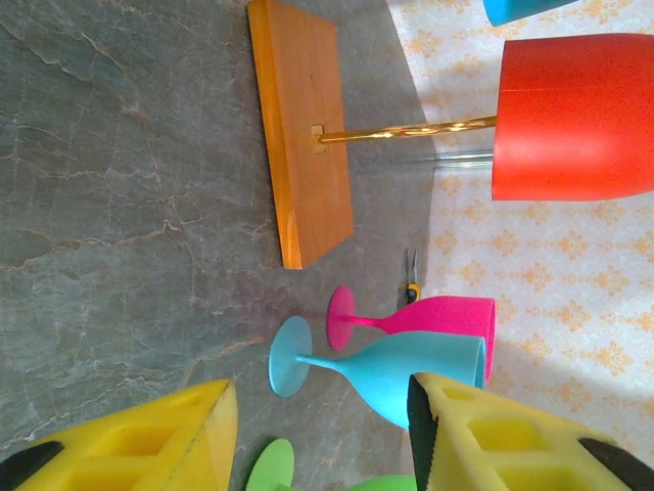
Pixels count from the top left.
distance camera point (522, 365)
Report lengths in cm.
76.6 centimetres

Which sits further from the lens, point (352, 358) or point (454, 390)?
Point (352, 358)

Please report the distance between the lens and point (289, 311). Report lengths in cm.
37.3 centimetres

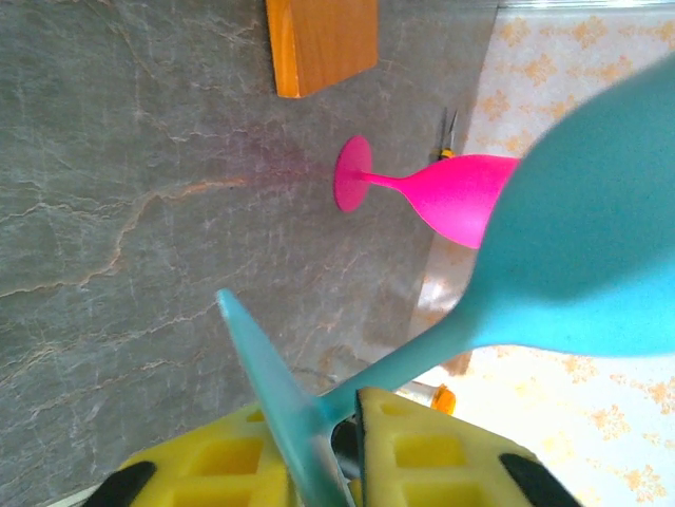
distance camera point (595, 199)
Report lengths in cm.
9.7 centimetres

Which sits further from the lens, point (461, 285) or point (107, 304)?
Point (461, 285)

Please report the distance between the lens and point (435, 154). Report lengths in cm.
63.8 centimetres

